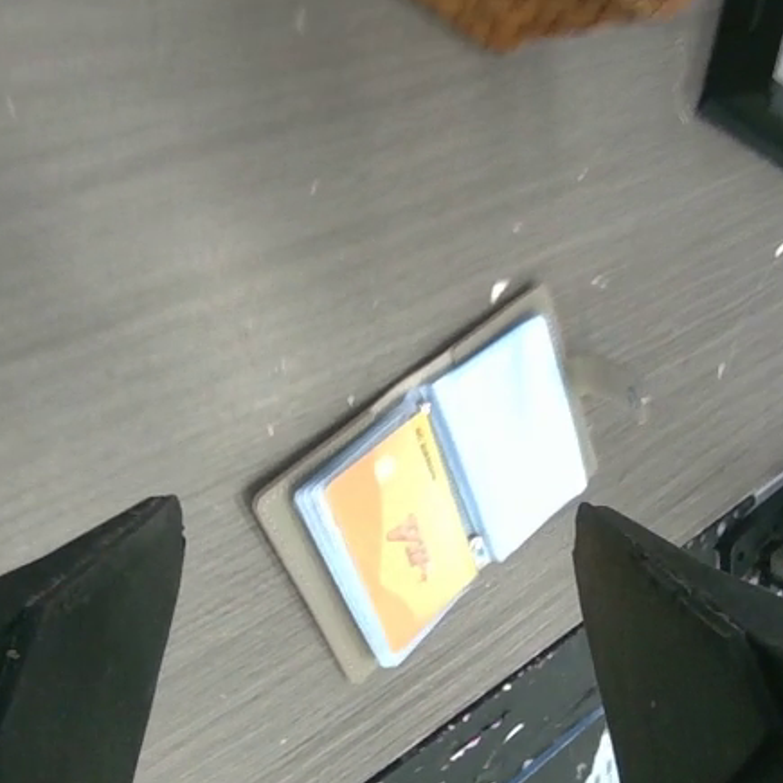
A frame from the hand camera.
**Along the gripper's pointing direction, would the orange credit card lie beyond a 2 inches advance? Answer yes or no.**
Yes

